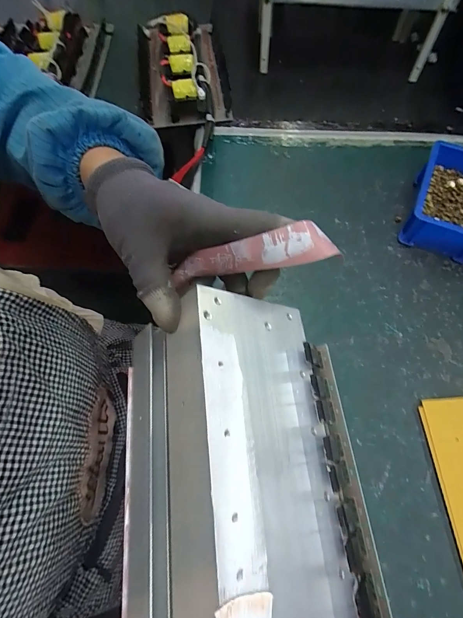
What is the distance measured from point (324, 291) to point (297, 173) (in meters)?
0.23

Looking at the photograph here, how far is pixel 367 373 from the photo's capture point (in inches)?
13.32

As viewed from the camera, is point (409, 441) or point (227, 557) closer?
point (227, 557)

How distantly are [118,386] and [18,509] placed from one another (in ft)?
0.65

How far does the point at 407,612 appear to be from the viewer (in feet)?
0.83

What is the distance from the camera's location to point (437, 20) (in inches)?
19.34

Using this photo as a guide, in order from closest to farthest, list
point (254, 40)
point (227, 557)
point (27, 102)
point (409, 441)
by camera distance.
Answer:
point (227, 557) < point (27, 102) < point (409, 441) < point (254, 40)

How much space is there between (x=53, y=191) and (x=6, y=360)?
0.13 m

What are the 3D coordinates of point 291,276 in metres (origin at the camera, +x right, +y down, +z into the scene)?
(0.079, -0.041, 0.393)

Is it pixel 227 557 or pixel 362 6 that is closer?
pixel 227 557

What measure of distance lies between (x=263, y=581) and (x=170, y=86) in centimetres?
60.9

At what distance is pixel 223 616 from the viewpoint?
0.434ft

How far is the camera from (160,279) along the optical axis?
0.20 meters

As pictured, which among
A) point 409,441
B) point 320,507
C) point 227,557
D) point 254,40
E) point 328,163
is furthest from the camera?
point 254,40

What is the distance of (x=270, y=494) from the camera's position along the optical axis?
17.2 cm

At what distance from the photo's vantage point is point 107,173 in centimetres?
21.5

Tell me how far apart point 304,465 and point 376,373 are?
0.18 metres

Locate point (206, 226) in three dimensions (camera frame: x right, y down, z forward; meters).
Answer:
(-0.015, -0.054, 0.205)

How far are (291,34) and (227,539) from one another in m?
0.83

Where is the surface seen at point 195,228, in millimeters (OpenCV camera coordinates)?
(-23, -53, 206)

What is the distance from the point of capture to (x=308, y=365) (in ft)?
0.78

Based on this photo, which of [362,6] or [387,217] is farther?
[362,6]

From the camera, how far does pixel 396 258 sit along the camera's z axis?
0.40m
